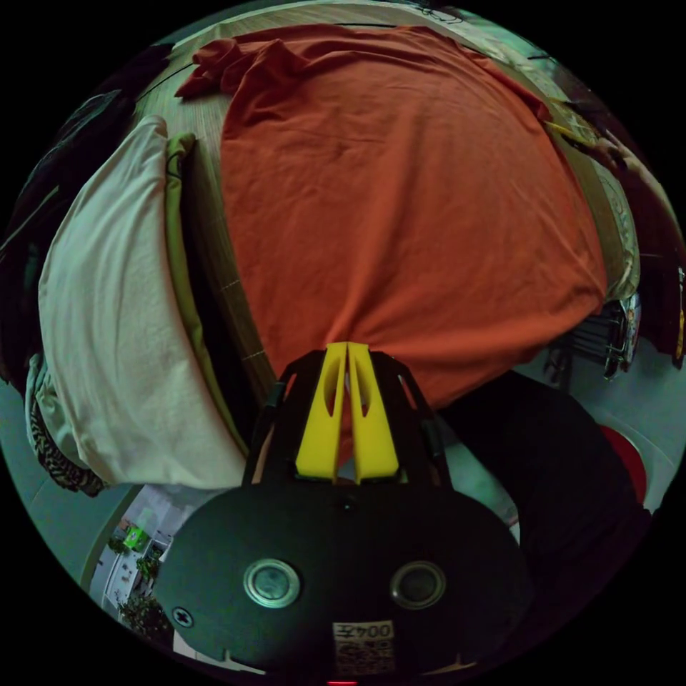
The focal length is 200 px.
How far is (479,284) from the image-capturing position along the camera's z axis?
0.23 metres

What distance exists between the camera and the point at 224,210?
19.0 cm

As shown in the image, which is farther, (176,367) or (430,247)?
(430,247)

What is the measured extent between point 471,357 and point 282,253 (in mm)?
279

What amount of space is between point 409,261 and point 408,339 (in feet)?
0.31

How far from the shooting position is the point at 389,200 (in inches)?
8.03

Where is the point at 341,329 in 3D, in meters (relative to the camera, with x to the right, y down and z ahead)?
(-0.003, -0.023, 0.230)

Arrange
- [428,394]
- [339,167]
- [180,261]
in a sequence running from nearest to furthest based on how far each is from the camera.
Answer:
[180,261] < [339,167] < [428,394]

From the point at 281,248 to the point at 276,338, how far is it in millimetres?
106

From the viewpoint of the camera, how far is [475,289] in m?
0.23

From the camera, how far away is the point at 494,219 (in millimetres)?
215

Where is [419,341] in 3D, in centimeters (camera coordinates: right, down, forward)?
(9.2, -1.0, 23.9)

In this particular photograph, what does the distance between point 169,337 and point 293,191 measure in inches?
8.27

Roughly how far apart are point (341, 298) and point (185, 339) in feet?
0.56

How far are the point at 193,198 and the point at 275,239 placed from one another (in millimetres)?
150

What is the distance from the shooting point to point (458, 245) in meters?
0.22

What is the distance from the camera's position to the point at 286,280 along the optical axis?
0.716 feet

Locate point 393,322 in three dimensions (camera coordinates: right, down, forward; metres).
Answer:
(0.058, -0.032, 0.236)

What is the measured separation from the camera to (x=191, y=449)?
0.573ft

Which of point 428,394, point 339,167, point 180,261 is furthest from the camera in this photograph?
point 428,394

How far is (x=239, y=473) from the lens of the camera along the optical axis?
0.608 ft

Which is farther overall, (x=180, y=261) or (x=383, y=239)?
(x=383, y=239)

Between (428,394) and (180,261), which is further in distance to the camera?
(428,394)
